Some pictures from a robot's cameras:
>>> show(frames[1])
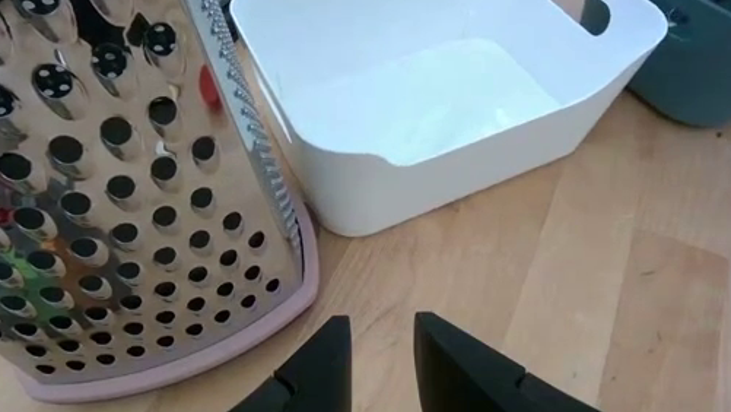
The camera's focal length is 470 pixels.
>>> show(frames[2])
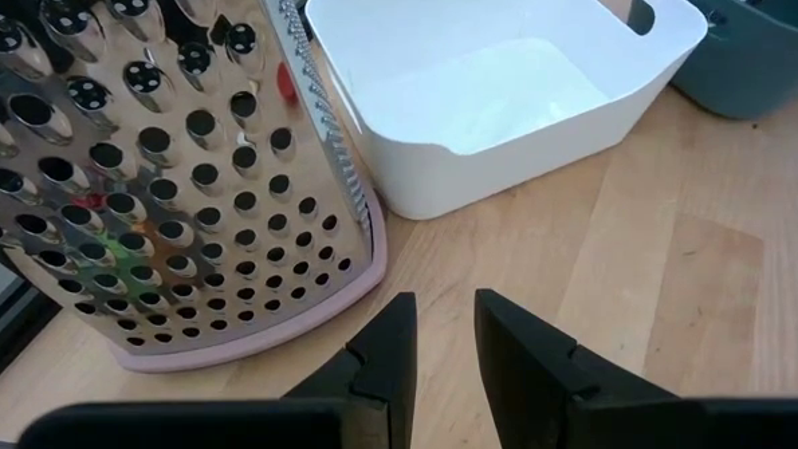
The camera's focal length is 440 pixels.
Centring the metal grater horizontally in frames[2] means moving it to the right.
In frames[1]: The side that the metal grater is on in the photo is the left.
